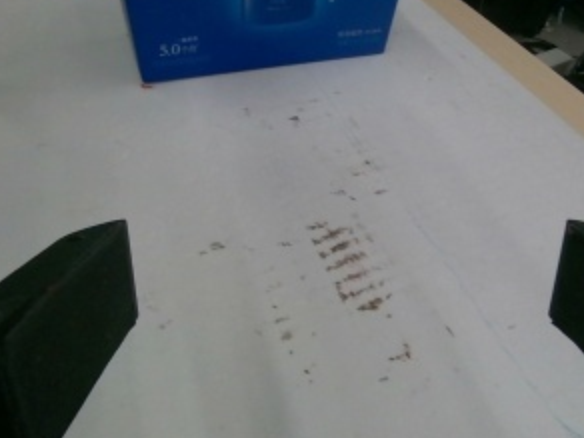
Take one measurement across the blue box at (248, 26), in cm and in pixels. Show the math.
Real span ≈ 24.2 cm
Opposite edges: (131, 26), (389, 26)
Span in pixels = 389 - 131 = 258 px
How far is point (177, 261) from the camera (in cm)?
27.0
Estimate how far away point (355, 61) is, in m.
0.443
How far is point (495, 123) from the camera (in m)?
0.395
